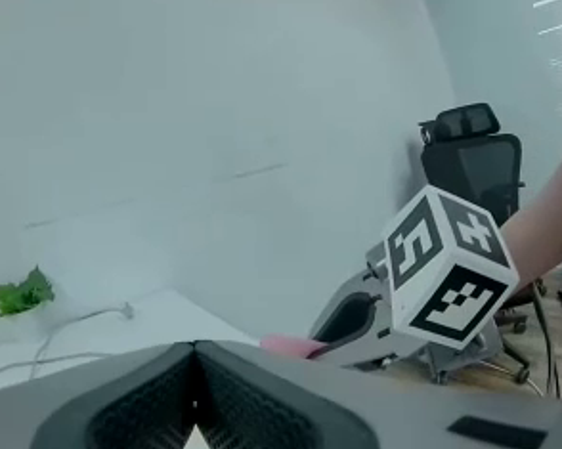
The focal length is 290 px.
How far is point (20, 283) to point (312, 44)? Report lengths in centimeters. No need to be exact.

169 centimeters

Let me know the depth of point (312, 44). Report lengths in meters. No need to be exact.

1.44 meters

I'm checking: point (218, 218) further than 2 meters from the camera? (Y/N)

N

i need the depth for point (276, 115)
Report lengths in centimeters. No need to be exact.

123 centimeters

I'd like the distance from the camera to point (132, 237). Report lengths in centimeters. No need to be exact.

81 centimeters

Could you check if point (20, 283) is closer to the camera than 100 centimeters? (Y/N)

Y

